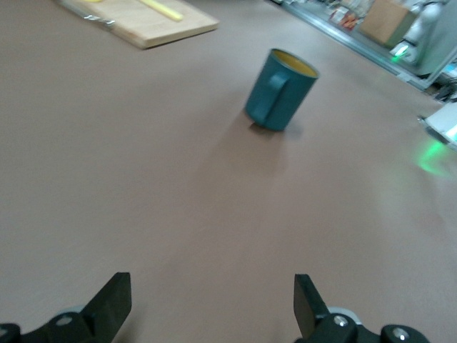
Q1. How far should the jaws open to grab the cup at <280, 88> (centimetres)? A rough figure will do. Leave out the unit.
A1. 7

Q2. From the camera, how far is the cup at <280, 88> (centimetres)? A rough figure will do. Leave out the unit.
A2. 37

